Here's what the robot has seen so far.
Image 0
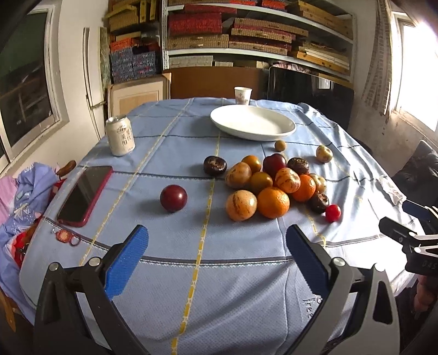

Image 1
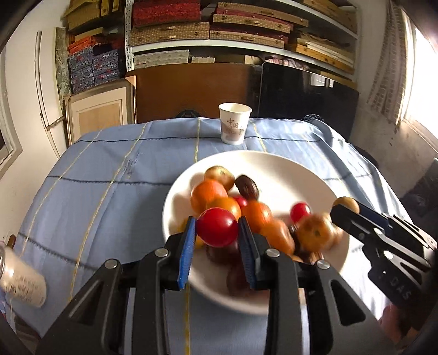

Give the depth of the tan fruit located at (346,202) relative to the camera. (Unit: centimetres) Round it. About 11 cm.
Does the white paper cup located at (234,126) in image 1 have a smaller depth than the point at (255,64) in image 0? Yep.
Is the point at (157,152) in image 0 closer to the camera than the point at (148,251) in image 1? Nope.
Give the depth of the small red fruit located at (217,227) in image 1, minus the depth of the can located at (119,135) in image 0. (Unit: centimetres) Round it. -22 cm.
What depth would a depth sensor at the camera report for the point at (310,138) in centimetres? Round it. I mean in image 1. About 44 cm.
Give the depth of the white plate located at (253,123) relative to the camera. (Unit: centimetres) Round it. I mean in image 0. About 51 cm.
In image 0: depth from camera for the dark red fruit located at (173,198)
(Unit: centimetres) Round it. About 23 cm.
